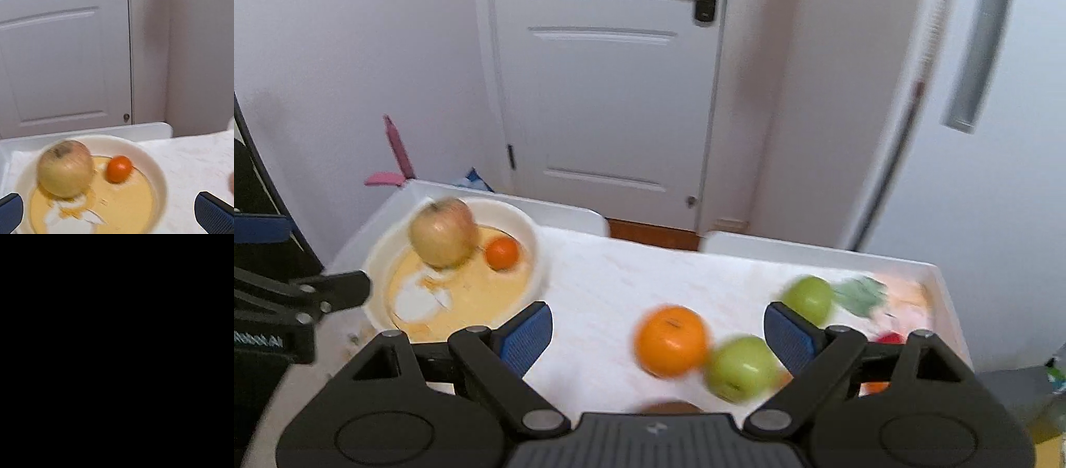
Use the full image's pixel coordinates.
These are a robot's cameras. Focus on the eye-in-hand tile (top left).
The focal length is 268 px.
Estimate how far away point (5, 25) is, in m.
1.06
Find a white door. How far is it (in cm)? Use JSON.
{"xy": [48, 12], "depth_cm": 105.4}
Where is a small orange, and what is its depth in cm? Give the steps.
Position in the image: (118, 168)
Edge pixels: (107, 181), (129, 159)
Size in pixels = sqrt((129 - 107)^2 + (181 - 159)^2) = 31 px
Real size ≈ 4.0 cm
Distance from the camera = focal length * real size / size in pixels = 268 * 4.0 / 31 = 34.6 cm
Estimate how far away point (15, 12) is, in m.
1.03
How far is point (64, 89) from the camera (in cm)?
131.4
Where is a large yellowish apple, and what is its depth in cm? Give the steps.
Position in the image: (66, 168)
Edge pixels: (65, 140), (65, 199)
Size in pixels = 199 - 140 = 59 px
Real size ≈ 7.3 cm
Distance from the camera = focal length * real size / size in pixels = 268 * 7.3 / 59 = 33.2 cm
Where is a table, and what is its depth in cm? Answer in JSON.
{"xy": [184, 169], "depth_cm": 37.2}
